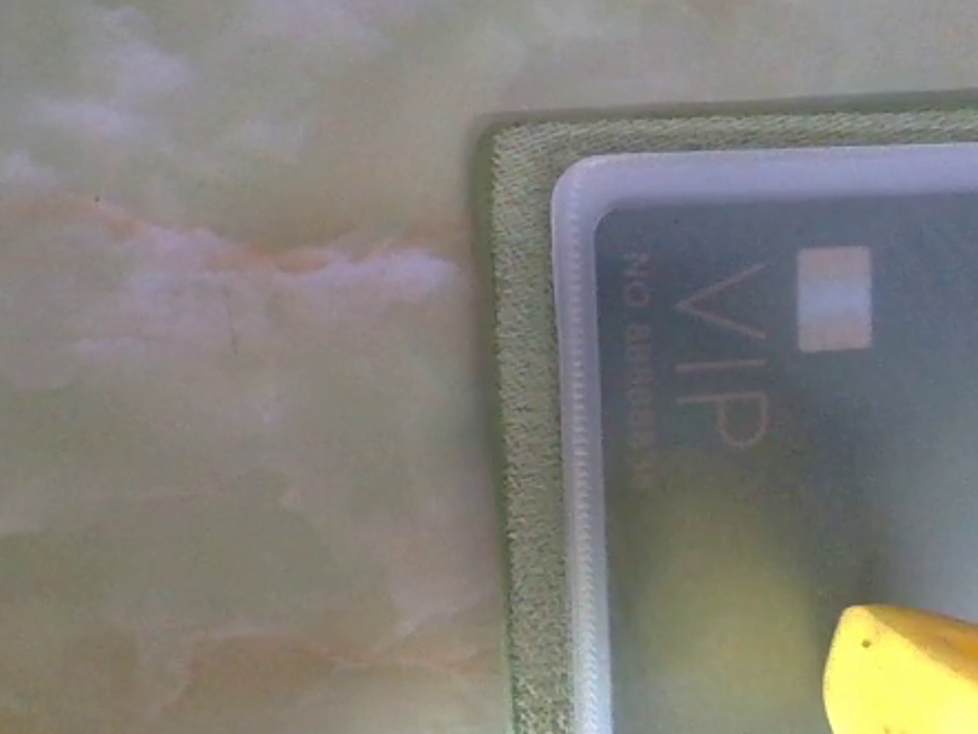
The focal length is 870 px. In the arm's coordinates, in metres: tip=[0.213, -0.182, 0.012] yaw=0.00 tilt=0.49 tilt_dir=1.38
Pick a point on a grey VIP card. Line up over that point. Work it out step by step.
Grey VIP card: pixel (828, 373)
Spot straight below the gripper: (395, 587)
Offset right in the image ≈ 0.048 m
Offset up in the image ≈ 0.025 m
Image right, in the arm's axes = (cos(yaw), sin(yaw)) = (cos(0.00), sin(0.00)) = (1.000, 0.000)
Image up, in the arm's axes = (-sin(yaw), cos(yaw)) = (0.000, 1.000)
Move = offset right × image right + offset up × image up = 0.048 × (1.000, 0.000) + 0.025 × (0.000, 1.000) = (0.048, 0.025) m
Goal = tip + move = (0.213, -0.182) + (0.048, 0.025) = (0.261, -0.157) m
Length of the move = √(0.048² + 0.025²) = 0.054 m
Lined up to begin with (within 0.02 m)? 0.054 ≥ 0.02, so no
